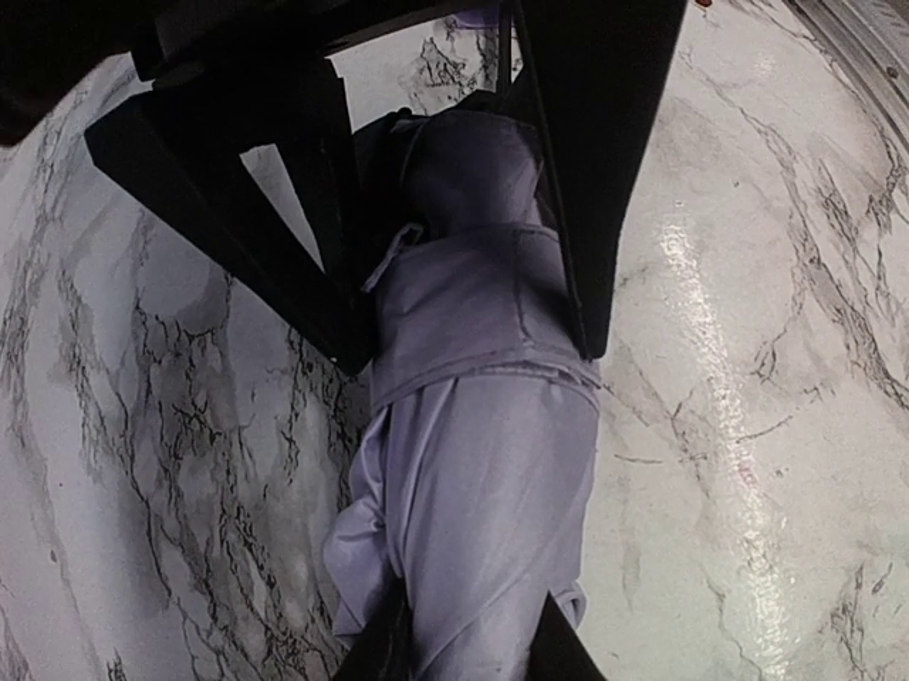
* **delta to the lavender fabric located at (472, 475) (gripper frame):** right: 0 millimeters, then up: 37 millimeters, then back: 2 millimeters
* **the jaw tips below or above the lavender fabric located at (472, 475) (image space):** below
